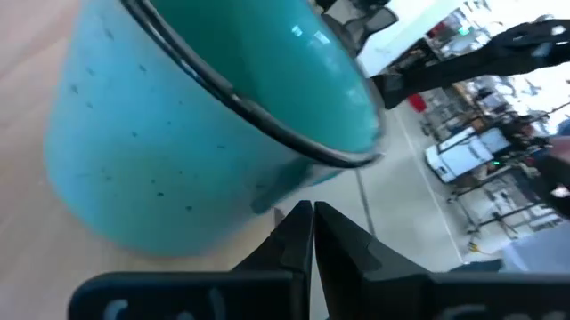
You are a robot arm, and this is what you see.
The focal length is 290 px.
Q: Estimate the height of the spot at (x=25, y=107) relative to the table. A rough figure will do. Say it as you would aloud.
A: Zero millimetres
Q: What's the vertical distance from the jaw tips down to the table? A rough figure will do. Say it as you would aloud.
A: Two hundred forty-eight millimetres
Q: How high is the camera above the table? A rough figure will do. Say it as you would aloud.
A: Three hundred eight millimetres
